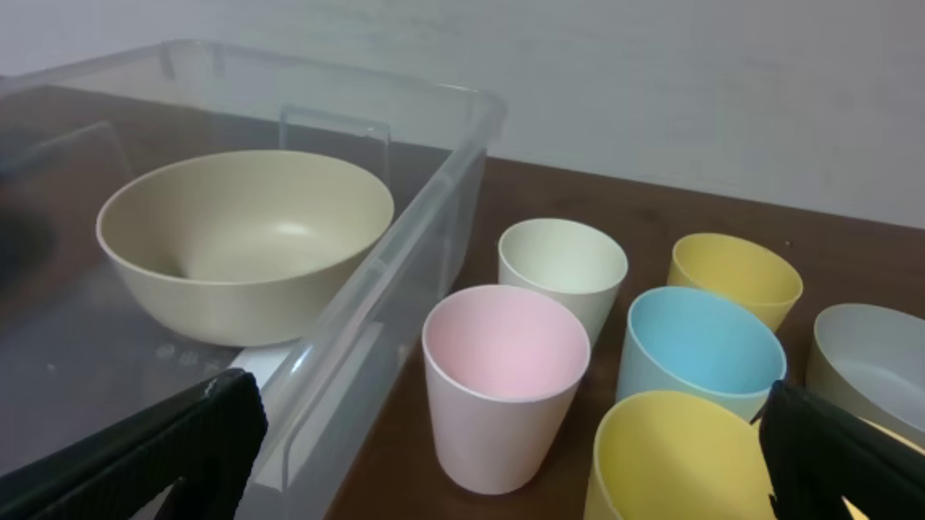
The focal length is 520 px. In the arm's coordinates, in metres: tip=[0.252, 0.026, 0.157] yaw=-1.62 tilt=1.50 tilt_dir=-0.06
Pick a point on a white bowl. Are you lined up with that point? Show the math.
White bowl: pixel (239, 232)
Where the gripper would land, going straight down: below the image
Gap right in the image ~ -0.185 m
Gap up in the image ~ 0.261 m
Image right, in the arm's axes = (cos(yaw), sin(yaw)) = (cos(-1.62), sin(-1.62)) = (-0.049, -0.999)
Image up, in the arm's axes = (-sin(yaw), cos(yaw)) = (0.999, -0.049)
Move = gap right * image right + gap up * image up = -0.185 * (-0.049, -0.999) + 0.261 * (0.999, -0.049) = (0.270, 0.172) m
Goal = tip + move = (0.252, 0.026) + (0.270, 0.172) = (0.522, 0.198) m
Distance to move = sqrt(0.270**2 + 0.172**2) = 0.320 m
Lined up (within 0.02 m)? 0.320 >= 0.02, so no
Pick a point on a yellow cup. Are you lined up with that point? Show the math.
Yellow cup: pixel (722, 264)
Where the gripper would land, going straight down: below the image
Gap right in the image ~ 0.154 m
Gap up in the image ~ 0.230 m
Image right, in the arm's axes = (cos(yaw), sin(yaw)) = (cos(-1.62), sin(-1.62)) = (-0.049, -0.999)
Image up, in the arm's axes = (-sin(yaw), cos(yaw)) = (0.999, -0.049)
Move = gap right * image right + gap up * image up = 0.154 * (-0.049, -0.999) + 0.230 * (0.999, -0.049) = (0.222, -0.165) m
Goal = tip + move = (0.252, 0.026) + (0.222, -0.165) = (0.474, -0.139) m
Distance to move = sqrt(0.222**2 + (-0.165)**2) = 0.277 m
Lined up (within 0.02 m)? 0.277 >= 0.02, so no
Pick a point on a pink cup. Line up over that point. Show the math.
Pink cup: pixel (506, 350)
Where the gripper would land, going straight down: below the image
Gap right in the image ~ 0.010 m
Gap up in the image ~ 0.150 m
Image right, in the arm's axes = (cos(yaw), sin(yaw)) = (cos(-1.62), sin(-1.62)) = (-0.049, -0.999)
Image up, in the arm's axes = (-sin(yaw), cos(yaw)) = (0.999, -0.049)
Move = gap right * image right + gap up * image up = 0.010 * (-0.049, -0.999) + 0.150 * (0.999, -0.049) = (0.149, -0.017) m
Goal = tip + move = (0.252, 0.026) + (0.149, -0.017) = (0.401, 0.009) m
Distance to move = sqrt(0.149**2 + (-0.017)**2) = 0.150 m
Lined up before the move (within 0.02 m)? 0.150 >= 0.02, so no
